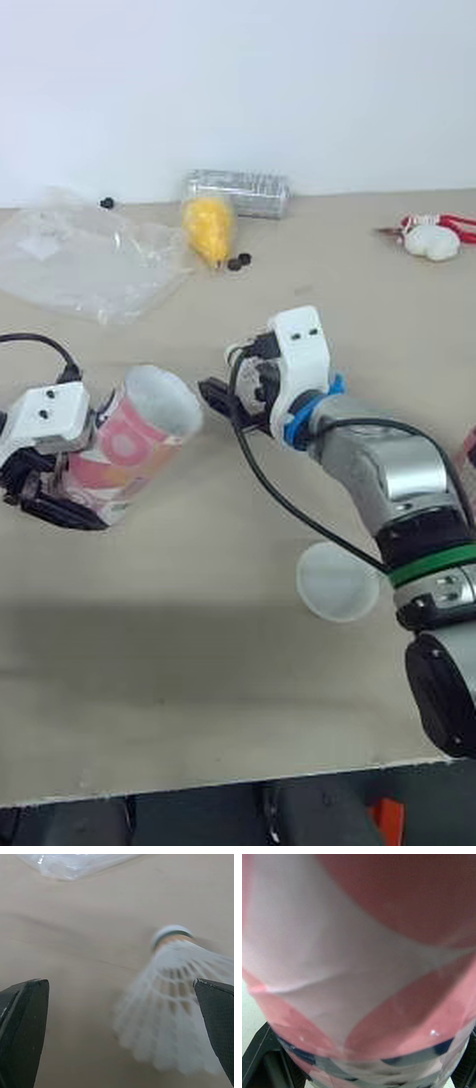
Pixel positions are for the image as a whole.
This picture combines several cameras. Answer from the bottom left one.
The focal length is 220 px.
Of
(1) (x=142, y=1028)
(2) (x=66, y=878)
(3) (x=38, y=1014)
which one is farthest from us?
(2) (x=66, y=878)

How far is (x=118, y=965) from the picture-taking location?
6.31 inches

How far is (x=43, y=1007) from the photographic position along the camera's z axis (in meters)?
0.089

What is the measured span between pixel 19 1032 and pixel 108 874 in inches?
8.44

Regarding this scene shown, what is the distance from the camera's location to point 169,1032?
0.128 meters

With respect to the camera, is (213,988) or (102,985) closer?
(213,988)

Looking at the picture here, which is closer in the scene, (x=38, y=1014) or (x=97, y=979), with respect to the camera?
(x=38, y=1014)

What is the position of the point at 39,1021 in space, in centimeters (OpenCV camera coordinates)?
(-3.0, 1.9, 8.1)

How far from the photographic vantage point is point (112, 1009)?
0.138 metres

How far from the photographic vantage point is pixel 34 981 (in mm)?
83

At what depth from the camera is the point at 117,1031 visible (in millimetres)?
129

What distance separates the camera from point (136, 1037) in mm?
126

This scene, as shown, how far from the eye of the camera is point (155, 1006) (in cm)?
13.8

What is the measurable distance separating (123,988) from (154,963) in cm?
2.7

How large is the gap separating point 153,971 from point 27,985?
92 millimetres

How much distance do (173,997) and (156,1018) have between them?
0.017 metres

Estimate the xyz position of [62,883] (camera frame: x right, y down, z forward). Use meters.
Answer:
(-0.060, -0.097, 0.232)

